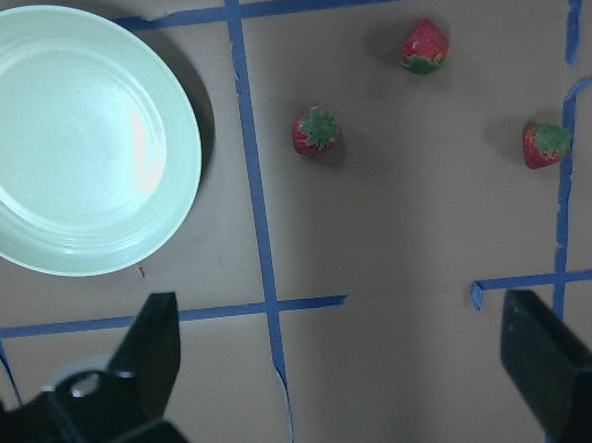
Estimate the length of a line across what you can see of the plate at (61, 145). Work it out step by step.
Real size ≈ 19.5 cm
Edges: (61, 7), (61, 273)
Size in pixels = 273 - 7 = 266 px
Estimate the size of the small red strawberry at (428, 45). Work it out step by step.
Real size ≈ 3.1 cm
Edges: (410, 70), (439, 31)
Size in pixels = sqrt((439 - 410)^2 + (70 - 31)^2) = 49 px
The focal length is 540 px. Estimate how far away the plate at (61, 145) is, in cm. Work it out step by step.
Distance = focal length * real size / size in pixels = 540 * 19.5 / 266 = 39.6 cm
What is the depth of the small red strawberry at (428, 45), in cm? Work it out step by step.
Distance = focal length * real size / size in pixels = 540 * 3.1 / 49 = 34.2 cm
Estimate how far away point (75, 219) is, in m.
0.414
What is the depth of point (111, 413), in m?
0.091
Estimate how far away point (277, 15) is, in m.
0.375
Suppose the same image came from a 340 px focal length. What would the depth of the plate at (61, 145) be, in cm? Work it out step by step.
Distance = focal length * real size / size in pixels = 340 * 19.5 / 266 = 24.9 cm
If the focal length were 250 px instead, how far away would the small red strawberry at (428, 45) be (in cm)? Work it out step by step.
Distance = focal length * real size / size in pixels = 250 * 3.1 / 49 = 15.8 cm
